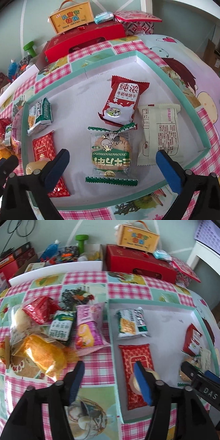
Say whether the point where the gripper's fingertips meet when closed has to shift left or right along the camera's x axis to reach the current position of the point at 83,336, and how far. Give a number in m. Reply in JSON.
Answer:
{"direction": "left", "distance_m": 0.040}

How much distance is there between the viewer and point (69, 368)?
6.33 inches

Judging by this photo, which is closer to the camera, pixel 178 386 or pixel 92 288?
pixel 178 386

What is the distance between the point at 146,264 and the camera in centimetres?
35.5

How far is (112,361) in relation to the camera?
17.7 cm

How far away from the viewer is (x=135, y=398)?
0.138m

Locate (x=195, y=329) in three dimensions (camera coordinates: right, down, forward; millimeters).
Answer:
(220, -5, 201)

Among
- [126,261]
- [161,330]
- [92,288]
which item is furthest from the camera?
[126,261]

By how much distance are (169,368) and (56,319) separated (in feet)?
0.792

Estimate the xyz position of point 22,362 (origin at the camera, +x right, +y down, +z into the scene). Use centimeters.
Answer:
(-17.7, 6.2, 14.6)

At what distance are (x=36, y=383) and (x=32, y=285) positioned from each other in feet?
0.929

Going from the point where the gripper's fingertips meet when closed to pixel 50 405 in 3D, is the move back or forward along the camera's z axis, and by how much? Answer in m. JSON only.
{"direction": "back", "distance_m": 0.083}

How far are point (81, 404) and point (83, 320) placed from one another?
14.1cm

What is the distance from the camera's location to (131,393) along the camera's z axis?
0.143 metres

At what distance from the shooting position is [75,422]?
112 millimetres

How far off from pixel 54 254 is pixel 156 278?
538 mm

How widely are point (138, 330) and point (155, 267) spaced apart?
14.31 inches

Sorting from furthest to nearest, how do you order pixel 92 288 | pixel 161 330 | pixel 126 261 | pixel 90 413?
pixel 126 261 → pixel 92 288 → pixel 161 330 → pixel 90 413

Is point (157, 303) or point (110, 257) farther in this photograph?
point (110, 257)

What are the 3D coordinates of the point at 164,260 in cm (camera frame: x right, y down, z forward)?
(29.4, -38.1, 40.8)

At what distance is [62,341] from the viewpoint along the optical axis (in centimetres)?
16.5

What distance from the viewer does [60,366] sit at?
132 millimetres

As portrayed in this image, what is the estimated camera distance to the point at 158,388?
68mm

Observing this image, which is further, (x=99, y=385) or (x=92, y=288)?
(x=92, y=288)

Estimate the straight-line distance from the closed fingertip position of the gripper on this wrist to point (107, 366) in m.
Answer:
0.047

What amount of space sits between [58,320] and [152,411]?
0.242 m

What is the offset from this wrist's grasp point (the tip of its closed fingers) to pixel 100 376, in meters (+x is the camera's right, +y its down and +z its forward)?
(-0.014, 0.035, 0.033)
